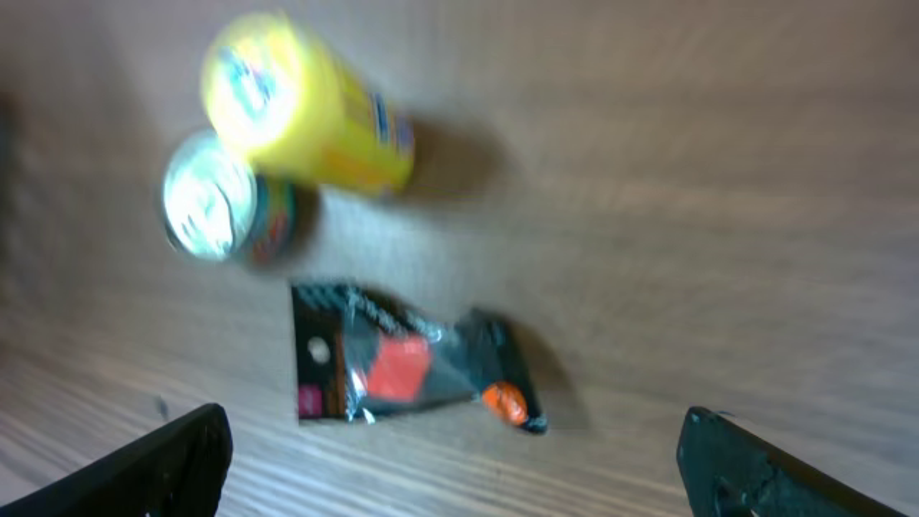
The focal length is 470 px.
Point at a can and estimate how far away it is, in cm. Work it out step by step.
Position in the image: (297, 115)
Endpoints: (259, 167), (348, 69)
Size in pixels = sqrt((348 - 259)**2 + (167 - 69)**2) = 132 px
True size ~ 5.3 cm
Distance from the camera = focal length * true size / size in pixels = 470 * 5.3 / 132 = 18.9 cm
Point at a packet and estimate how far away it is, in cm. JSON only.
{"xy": [388, 364], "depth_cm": 22.0}
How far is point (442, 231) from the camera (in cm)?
24.5
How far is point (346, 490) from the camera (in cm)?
25.6
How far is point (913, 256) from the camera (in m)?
0.176
